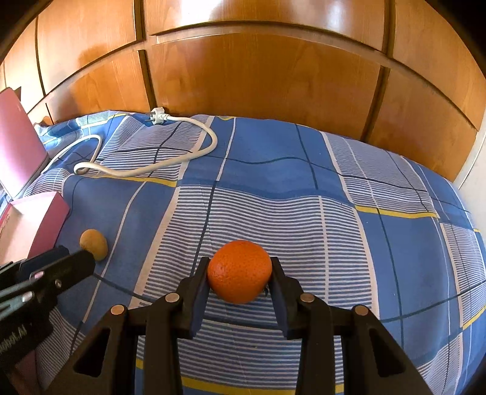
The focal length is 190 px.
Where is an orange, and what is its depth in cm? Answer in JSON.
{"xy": [240, 268], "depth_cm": 9.3}
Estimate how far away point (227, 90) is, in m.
0.247
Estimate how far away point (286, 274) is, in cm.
12.0
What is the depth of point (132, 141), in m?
0.225
